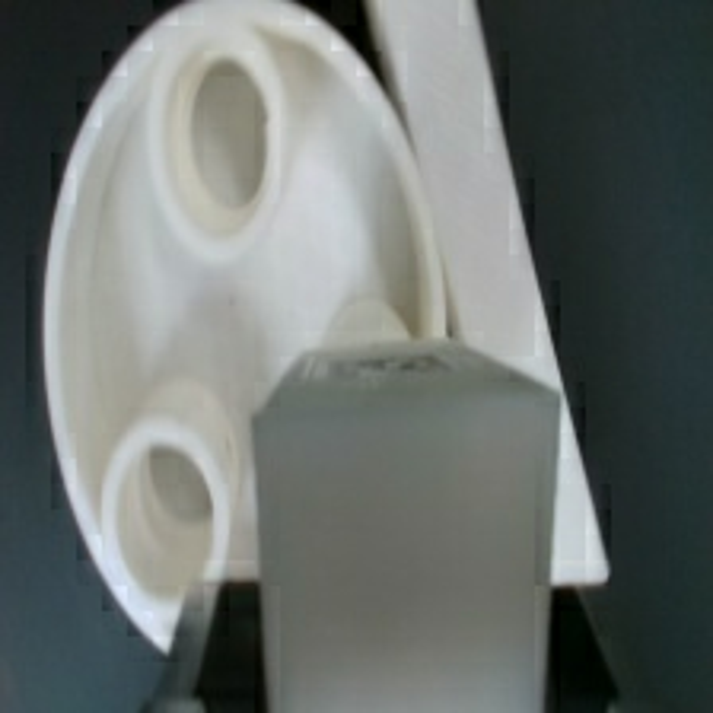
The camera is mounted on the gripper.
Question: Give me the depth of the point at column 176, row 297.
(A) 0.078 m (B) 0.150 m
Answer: B

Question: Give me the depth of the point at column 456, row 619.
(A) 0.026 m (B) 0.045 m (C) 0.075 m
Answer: C

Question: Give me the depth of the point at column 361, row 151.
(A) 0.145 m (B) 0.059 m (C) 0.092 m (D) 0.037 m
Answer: A

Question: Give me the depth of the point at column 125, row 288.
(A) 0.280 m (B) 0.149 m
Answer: B

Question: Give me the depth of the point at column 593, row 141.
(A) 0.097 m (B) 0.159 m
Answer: B

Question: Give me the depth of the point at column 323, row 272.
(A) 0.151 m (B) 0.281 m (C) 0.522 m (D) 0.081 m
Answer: A

